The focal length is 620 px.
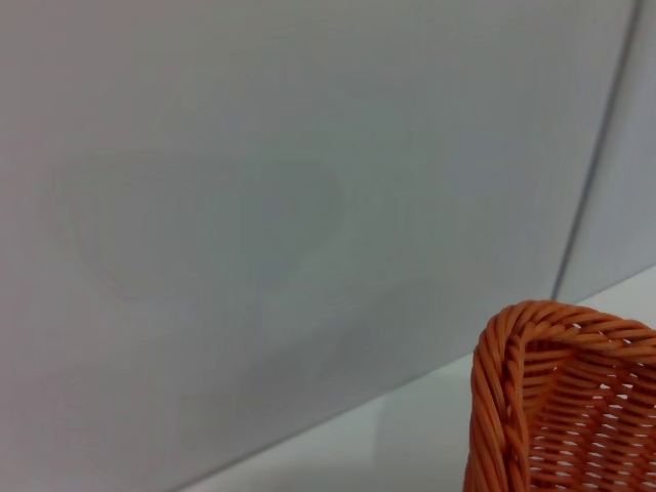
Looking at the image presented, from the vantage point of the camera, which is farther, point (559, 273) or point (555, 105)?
point (559, 273)

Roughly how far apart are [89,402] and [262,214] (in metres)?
0.108

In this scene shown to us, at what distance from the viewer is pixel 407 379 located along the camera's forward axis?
1.248 ft

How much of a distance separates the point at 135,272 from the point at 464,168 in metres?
0.146

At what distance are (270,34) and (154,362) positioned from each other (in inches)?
5.68

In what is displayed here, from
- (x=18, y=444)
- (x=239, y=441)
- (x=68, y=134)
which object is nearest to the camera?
(x=68, y=134)

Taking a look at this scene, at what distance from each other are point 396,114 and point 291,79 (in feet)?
0.164

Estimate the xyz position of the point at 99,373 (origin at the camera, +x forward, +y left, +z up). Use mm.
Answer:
(249, 87, -49)

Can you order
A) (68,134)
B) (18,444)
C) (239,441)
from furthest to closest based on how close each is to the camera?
(239,441), (18,444), (68,134)

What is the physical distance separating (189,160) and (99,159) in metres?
0.027

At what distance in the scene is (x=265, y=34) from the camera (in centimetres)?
18.1

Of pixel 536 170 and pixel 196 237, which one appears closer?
pixel 196 237

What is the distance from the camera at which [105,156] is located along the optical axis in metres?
0.183

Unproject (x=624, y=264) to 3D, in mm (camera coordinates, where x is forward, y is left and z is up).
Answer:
(428, -206, -11)

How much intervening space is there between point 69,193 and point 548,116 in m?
0.202

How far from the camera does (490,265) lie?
0.344m

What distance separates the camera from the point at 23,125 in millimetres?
166

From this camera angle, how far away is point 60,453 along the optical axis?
0.273 metres

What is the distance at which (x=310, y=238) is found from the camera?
0.254 meters

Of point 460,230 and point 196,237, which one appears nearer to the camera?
point 196,237

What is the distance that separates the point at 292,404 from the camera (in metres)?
0.338

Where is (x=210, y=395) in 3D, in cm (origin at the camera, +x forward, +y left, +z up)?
(29.5, 5.2, -6.9)

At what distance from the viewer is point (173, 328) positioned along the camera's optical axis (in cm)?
25.0
